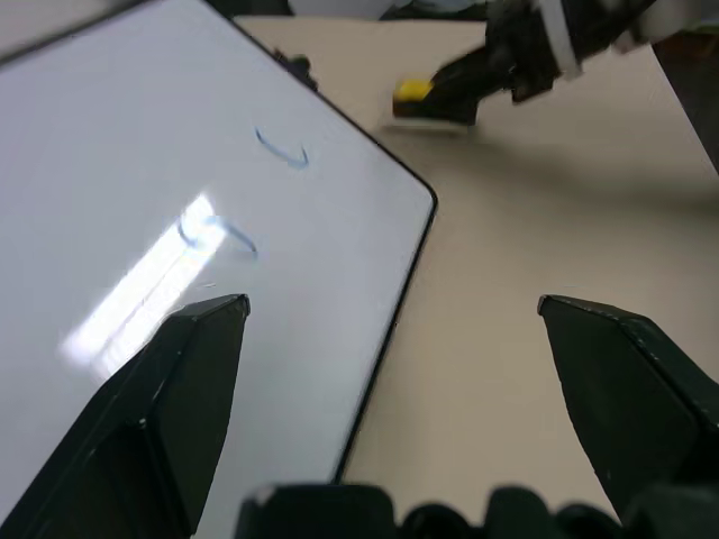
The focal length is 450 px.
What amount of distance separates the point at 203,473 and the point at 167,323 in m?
0.026

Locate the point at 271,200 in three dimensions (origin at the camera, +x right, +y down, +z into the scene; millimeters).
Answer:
(-43, -34, 214)

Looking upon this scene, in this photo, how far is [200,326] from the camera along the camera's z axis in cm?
7.5

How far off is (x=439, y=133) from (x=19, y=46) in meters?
0.290

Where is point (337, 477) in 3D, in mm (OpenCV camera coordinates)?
(-8, 79, 168)

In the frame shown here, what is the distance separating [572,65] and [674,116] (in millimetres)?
169

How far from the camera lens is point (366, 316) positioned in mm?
210

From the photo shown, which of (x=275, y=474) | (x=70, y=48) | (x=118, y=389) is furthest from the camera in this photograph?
(x=70, y=48)

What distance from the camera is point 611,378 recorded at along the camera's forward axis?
0.249 feet

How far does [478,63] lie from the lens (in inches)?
12.22

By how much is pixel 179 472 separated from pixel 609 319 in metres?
0.075

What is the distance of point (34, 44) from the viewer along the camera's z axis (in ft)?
0.611

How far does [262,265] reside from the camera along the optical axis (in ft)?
0.632

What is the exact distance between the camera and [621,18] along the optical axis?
0.260 meters

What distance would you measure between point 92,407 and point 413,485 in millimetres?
150

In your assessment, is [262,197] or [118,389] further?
[262,197]

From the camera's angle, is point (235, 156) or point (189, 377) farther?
point (235, 156)

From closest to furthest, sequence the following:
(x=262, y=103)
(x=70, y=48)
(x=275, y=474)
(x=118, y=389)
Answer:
(x=118, y=389) < (x=275, y=474) < (x=70, y=48) < (x=262, y=103)

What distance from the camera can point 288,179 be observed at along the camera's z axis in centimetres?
22.8

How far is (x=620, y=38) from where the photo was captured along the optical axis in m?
0.275

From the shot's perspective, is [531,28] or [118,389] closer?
[118,389]

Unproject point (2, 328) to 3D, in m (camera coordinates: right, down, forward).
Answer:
(-0.108, 0.017, 0.132)

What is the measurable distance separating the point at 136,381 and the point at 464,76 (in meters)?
0.315
